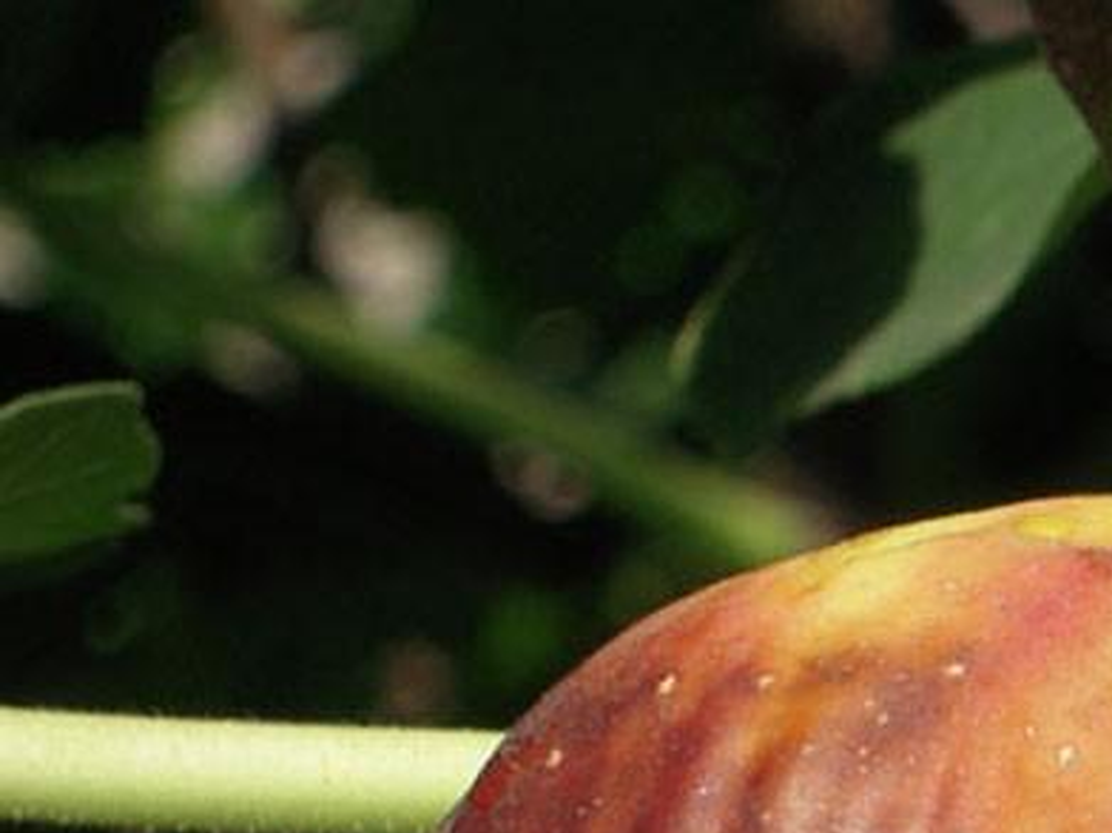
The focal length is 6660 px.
Q: Give the depth of the green leaf seen at (x=888, y=240) relative to the camera. Use m.
A: 0.332 m
